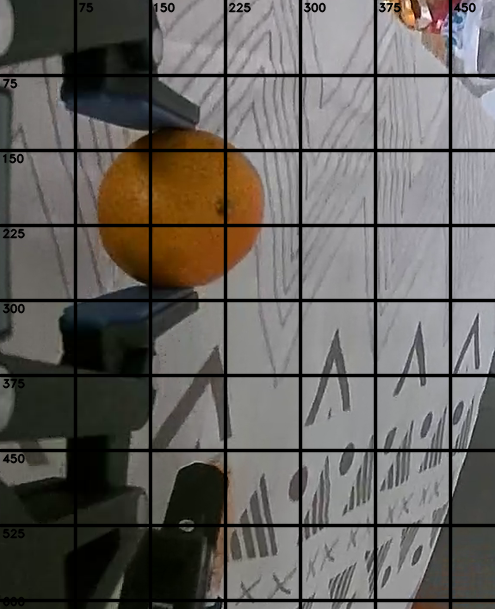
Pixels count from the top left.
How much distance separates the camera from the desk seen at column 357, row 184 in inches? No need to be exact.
approximately 11 in
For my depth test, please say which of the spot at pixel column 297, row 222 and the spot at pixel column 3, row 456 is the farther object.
the spot at pixel column 297, row 222
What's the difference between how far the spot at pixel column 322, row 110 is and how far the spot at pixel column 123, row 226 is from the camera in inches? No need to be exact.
approximately 4 in
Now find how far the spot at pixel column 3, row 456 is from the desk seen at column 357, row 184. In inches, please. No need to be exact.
approximately 7 in
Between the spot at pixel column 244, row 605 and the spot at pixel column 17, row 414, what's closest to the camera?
the spot at pixel column 17, row 414
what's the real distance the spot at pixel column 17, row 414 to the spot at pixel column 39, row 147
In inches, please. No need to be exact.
approximately 5 in
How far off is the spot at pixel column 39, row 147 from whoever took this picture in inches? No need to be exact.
approximately 7 in
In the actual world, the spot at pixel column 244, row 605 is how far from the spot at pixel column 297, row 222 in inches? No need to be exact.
approximately 8 in
